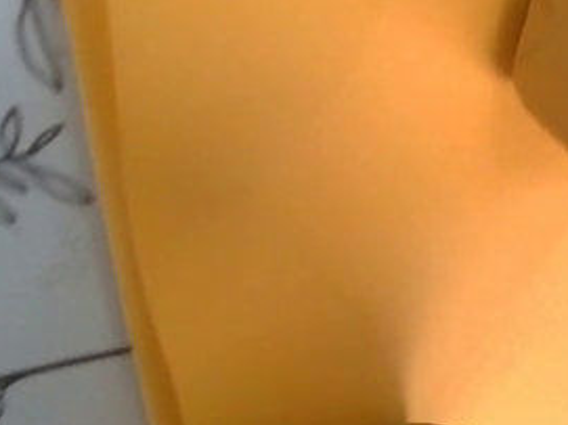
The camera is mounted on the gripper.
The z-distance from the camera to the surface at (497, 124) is eight centimetres.
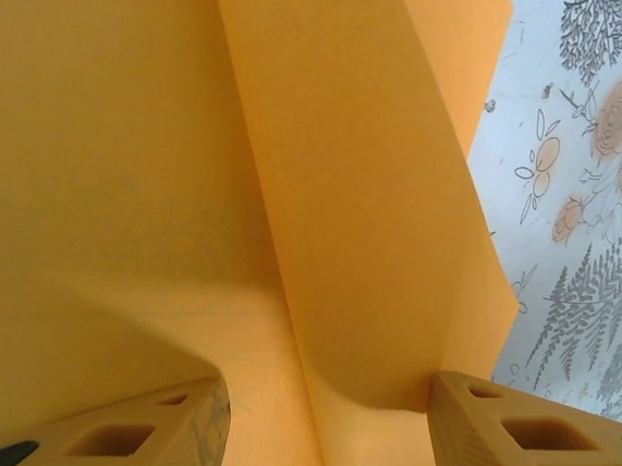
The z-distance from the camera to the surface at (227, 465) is ten centimetres.
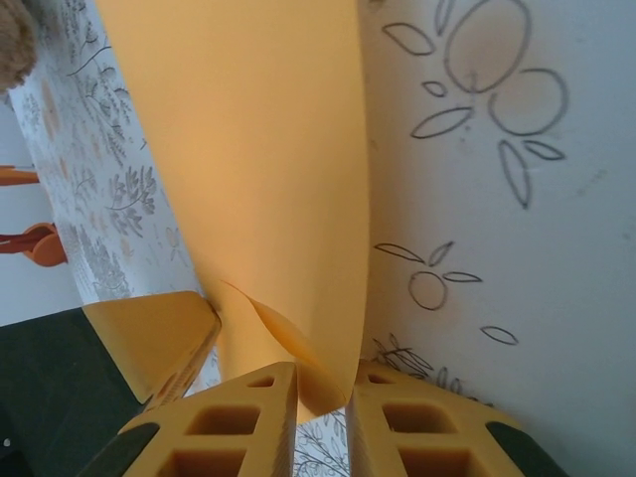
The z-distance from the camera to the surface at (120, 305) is twelve centimetres.
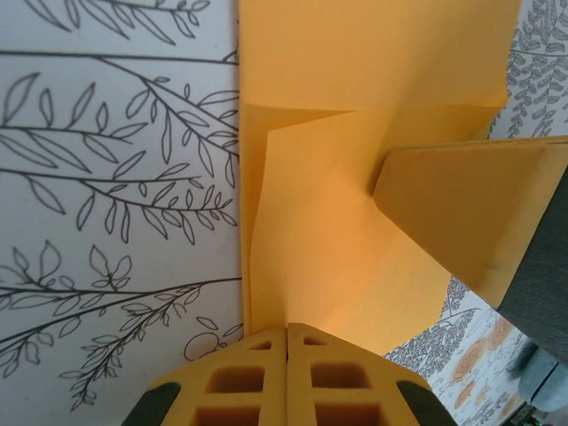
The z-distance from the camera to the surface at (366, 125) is nine centimetres.
